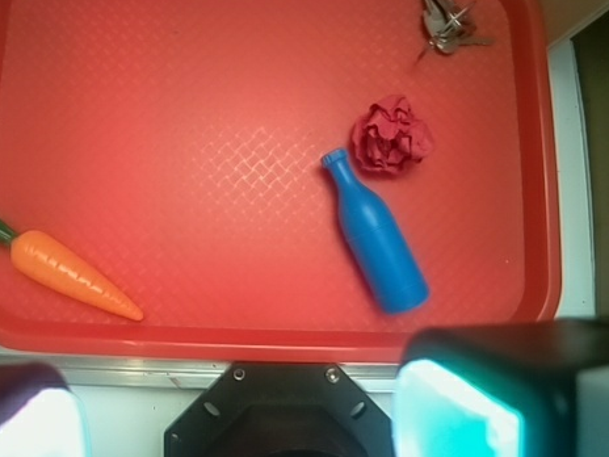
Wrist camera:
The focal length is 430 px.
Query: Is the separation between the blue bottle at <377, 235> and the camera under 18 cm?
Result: no
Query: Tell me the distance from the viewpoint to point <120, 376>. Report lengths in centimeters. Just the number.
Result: 27.8
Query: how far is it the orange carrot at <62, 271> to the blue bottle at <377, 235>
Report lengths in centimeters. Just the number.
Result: 20.7
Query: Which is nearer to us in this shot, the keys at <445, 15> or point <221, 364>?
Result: point <221, 364>
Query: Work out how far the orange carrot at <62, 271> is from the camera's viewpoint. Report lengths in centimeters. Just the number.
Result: 26.4
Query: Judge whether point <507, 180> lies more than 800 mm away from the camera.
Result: no
